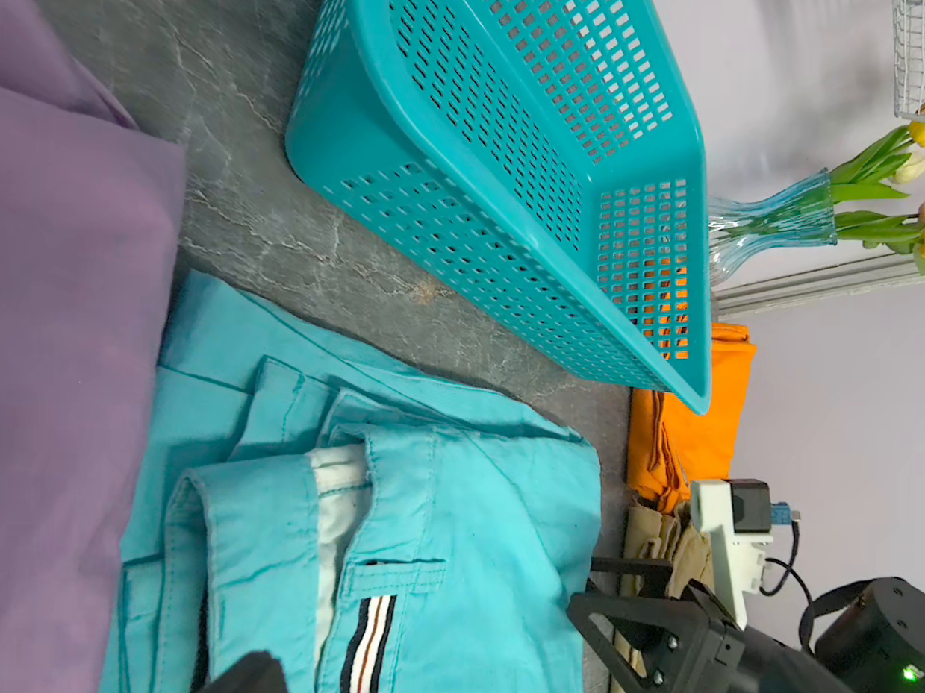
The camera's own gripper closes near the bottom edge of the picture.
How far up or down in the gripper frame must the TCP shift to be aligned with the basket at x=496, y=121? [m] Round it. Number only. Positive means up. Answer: +0.09
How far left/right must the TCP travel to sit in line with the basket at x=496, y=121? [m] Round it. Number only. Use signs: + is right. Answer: -0.01
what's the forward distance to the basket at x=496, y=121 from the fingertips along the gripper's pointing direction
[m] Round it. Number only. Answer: 0.36
